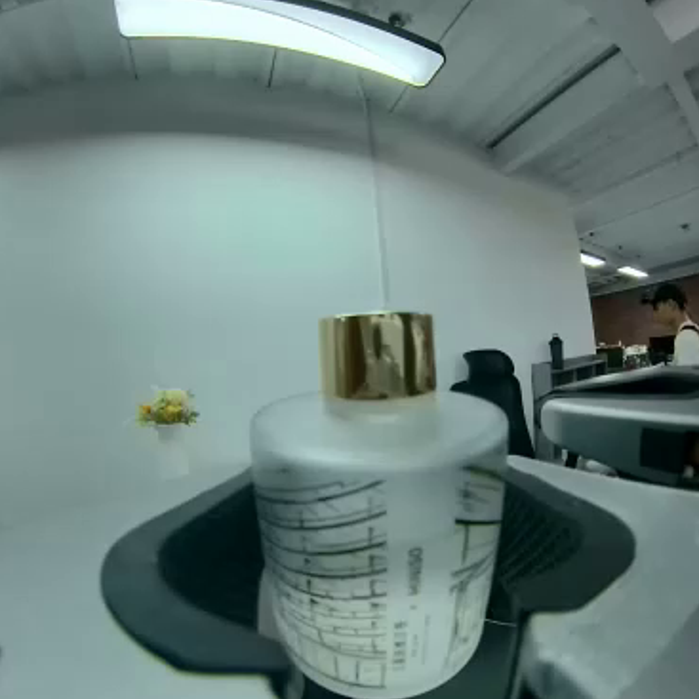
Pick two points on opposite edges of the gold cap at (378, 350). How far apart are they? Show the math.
Actual size ~ 1.8 cm
Opposite edges: (378, 313), (378, 399)
Size in the image = 399 - 313 = 86 px
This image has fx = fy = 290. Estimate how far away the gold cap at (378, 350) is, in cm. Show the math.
Distance = focal length * actual size / size in the image = 290 * 1.8 / 86 = 6.1 cm
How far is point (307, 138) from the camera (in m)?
1.299
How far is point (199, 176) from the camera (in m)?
1.050
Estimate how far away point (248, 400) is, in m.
1.012
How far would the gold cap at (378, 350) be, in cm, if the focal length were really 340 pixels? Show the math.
Distance = focal length * actual size / size in the image = 340 * 1.8 / 86 = 7.1 cm
